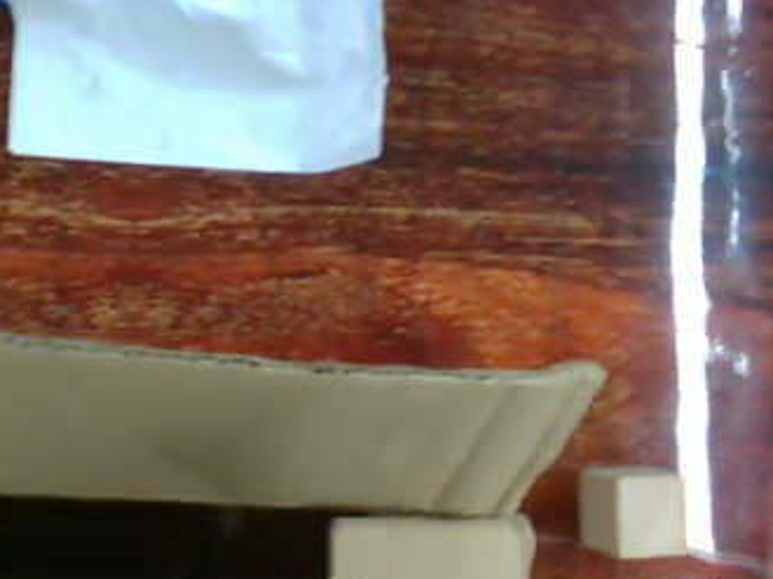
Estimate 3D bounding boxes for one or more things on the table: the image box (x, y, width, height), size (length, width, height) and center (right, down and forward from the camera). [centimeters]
small wooden cube: [579, 466, 110, 94]; [3.3, 3.1, 3.2]; [9.6, 8.7, 42.9] cm

